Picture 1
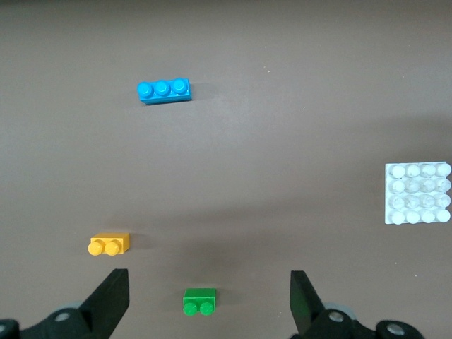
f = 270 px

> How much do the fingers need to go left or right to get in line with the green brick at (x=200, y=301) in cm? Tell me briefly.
For the green brick at (x=200, y=301): 4.5 cm left.
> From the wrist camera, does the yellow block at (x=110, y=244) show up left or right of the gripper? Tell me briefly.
Left, judging by the image.
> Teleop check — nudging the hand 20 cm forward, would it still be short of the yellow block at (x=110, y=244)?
yes
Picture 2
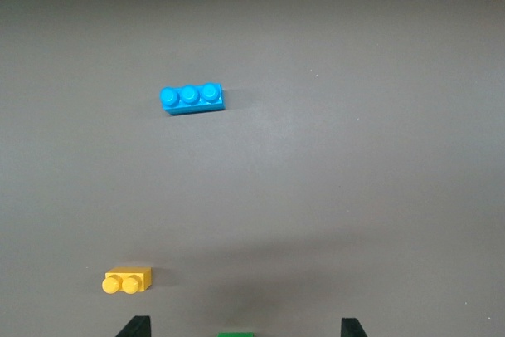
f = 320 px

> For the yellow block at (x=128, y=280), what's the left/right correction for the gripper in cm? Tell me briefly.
Should be 21.2 cm left.
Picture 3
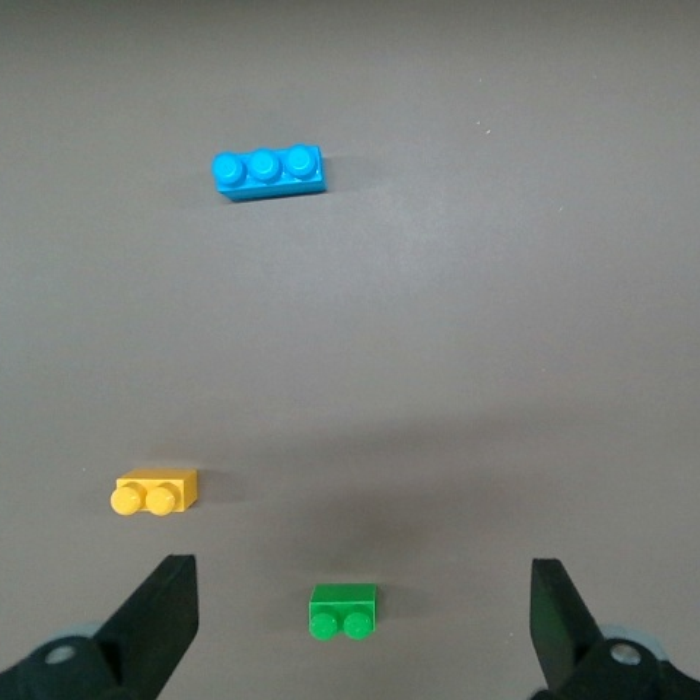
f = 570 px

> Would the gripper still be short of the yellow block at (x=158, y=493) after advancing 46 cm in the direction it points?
no
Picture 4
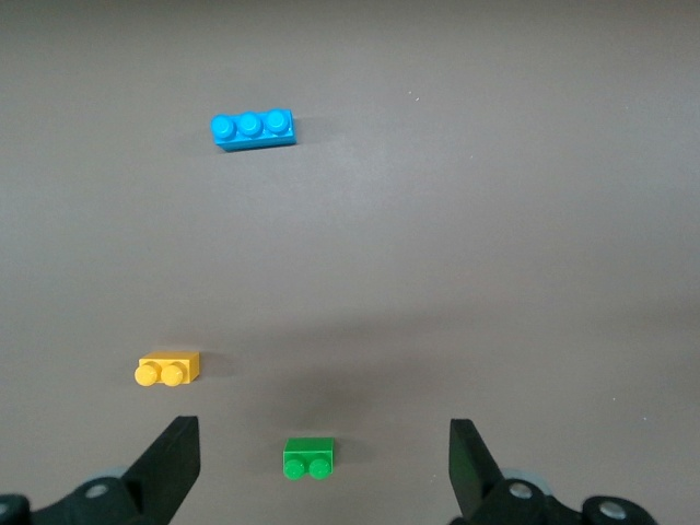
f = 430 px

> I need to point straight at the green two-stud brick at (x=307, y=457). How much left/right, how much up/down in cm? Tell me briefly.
Just 4.8 cm left and 20.9 cm down.
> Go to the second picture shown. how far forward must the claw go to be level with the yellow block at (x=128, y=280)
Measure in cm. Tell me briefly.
Estimated 33.6 cm.
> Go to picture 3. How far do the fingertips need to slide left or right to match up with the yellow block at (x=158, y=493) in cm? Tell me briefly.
About 21.1 cm left.
